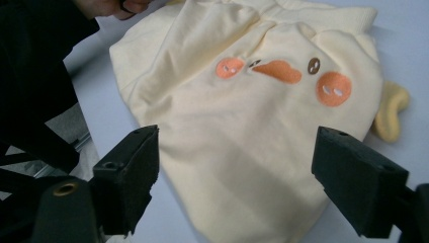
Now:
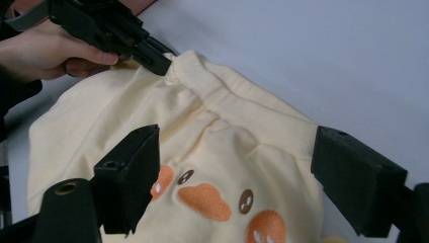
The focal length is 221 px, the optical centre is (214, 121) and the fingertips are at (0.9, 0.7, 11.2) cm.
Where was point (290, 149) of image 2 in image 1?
[347, 29]
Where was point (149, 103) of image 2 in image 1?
[216, 14]
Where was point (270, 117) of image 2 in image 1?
[326, 12]
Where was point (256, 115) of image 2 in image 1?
[312, 15]
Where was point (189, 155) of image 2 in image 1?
[255, 52]
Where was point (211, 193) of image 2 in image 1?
[282, 66]
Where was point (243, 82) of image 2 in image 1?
[293, 1]
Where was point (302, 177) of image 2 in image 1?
[360, 48]
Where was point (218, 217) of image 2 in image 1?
[289, 81]
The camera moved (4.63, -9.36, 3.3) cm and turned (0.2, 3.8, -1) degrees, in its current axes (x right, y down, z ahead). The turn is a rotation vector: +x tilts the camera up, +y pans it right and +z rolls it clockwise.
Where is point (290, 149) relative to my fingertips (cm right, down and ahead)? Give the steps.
In image 1: (347, 29)
Lens distortion: small
Corrected for the turn = (347, 29) rotated by (-0.2, -3.8, 1) degrees = (329, 35)
Parallax in y = 35 - 149 = -114 px
Pixels from centre = 35 - 121 = -86 px
Depth = (focal length * move down - pixels from centre * move ahead) / parallax = (221 * (-9.36) - (-86) * 3.3) / (-114) = (-2068.56 - (-283.8)) / (-114) = -1784.76 / (-114) = 15.7 cm
Right of the camera = (x - centre x) * depth / focal length = (290 - 214) * 15.7 / 221 = 5.4 cm
Down from the camera = (y - centre y) * depth / focal length = (149 - 121) * 15.7 / 221 = 2.0 cm
Offset = (right, down, depth) - fingertips = (5.4, 2.0, 15.7) - (0.9, 0.7, 11.2) = (4.5, 1.3, 4.5) cm
Between the fingers? no
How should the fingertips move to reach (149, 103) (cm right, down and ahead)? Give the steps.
In image 1: (216, 14)
Lens distortion: small
Corrected for the turn = (216, 14) rotated by (-0.2, -3.8, 1) degrees = (203, 15)
Parallax in y = 15 - 103 = -88 px
Pixels from centre = 15 - 121 = -106 px
Depth = (focal length * move down - pixels from centre * move ahead) / parallax = (221 * (-9.36) - (-106) * 3.3) / (-88) = (-2068.56 - (-349.8)) / (-88) = -1718.76 / (-88) = 19.5 cm
Right of the camera = (x - centre x) * depth / focal length = (149 - 214) * 19.5 / 221 = -5.7 cm
Down from the camera = (y - centre y) * depth / focal length = (103 - 121) * 19.5 / 221 = -1.6 cm
Offset = (right, down, depth) - fingertips = (-5.7, -1.6, 19.5) - (0.9, 0.7, 11.2) = (-6.6, -2.3, 8.3) cm
Between the fingers? no
